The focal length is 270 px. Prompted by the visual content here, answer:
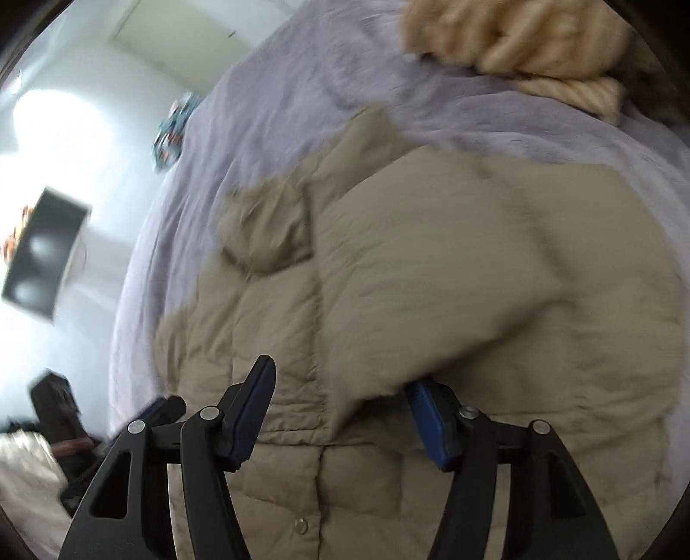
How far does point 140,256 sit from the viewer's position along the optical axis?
0.702 m

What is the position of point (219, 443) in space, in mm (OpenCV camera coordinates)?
(-37, 47, 66)

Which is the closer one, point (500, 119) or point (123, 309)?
point (500, 119)

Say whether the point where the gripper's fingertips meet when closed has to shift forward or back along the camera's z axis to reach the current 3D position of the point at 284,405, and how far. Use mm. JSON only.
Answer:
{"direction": "forward", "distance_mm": 57}

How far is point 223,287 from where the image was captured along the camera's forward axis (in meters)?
0.283

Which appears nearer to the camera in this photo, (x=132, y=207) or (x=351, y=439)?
(x=351, y=439)

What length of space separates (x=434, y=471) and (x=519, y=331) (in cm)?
9.6

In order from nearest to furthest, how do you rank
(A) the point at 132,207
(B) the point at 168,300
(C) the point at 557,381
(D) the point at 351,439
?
(C) the point at 557,381 < (D) the point at 351,439 < (B) the point at 168,300 < (A) the point at 132,207

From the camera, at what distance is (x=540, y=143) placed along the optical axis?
0.158 metres

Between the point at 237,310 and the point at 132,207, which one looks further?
the point at 132,207

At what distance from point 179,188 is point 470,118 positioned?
0.759 metres

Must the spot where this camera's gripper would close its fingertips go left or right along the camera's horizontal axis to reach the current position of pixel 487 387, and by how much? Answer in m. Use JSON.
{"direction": "right", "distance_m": 0.081}

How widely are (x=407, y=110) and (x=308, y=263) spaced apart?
0.239m

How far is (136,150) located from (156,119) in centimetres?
43.1

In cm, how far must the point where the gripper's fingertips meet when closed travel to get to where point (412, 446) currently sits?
7.2

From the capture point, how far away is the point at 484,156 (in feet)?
0.594

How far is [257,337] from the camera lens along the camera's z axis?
22.1 cm

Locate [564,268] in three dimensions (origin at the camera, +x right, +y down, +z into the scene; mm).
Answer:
(135, -14, 116)

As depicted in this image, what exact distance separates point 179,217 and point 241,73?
536mm

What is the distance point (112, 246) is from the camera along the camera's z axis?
3.978 feet

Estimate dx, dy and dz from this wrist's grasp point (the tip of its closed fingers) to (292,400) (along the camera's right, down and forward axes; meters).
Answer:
(-0.035, 0.044, 0.054)

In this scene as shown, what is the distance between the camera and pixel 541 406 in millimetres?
103

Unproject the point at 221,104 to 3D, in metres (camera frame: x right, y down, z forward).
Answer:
(-0.383, -0.615, 0.645)

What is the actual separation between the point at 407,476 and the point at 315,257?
179 millimetres

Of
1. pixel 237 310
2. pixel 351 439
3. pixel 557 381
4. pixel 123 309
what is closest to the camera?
pixel 557 381

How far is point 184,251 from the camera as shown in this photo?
46.5 centimetres

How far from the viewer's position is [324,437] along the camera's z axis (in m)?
0.165
